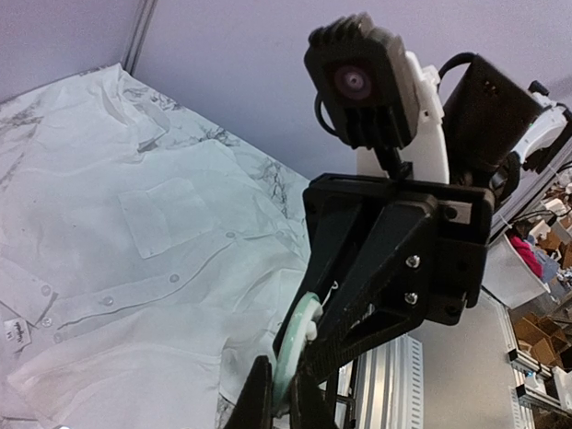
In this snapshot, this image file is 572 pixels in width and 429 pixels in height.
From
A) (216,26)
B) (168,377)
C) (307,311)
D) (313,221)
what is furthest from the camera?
(216,26)

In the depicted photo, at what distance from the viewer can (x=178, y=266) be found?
362 millimetres

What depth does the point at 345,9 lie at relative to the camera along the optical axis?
0.524m

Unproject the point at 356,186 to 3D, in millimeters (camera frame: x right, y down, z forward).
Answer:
(35, -14, 153)

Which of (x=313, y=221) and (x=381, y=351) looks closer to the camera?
(x=313, y=221)

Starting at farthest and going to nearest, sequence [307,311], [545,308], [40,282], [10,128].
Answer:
[545,308] → [10,128] → [40,282] → [307,311]

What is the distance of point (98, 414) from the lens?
0.198 m

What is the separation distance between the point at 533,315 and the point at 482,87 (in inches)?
133.92

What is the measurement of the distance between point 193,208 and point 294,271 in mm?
173

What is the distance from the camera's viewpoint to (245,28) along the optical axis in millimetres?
593

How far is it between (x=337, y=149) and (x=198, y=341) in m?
0.542

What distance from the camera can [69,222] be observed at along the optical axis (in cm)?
32.1

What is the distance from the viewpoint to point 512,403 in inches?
19.90

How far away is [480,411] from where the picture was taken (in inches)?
17.76

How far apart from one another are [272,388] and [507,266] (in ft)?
2.972

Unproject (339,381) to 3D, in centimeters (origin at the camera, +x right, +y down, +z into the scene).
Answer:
(6.9, 21.6, 36.4)

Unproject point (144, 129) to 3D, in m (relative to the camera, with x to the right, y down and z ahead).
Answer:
(-0.259, -0.155, 0.520)

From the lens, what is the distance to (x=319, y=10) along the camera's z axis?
0.538m

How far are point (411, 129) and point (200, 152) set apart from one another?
1.617 feet

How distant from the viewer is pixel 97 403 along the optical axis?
0.198 metres

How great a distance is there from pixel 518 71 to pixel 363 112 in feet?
2.099

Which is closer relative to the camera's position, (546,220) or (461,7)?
(461,7)

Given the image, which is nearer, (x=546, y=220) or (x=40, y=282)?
(x=40, y=282)
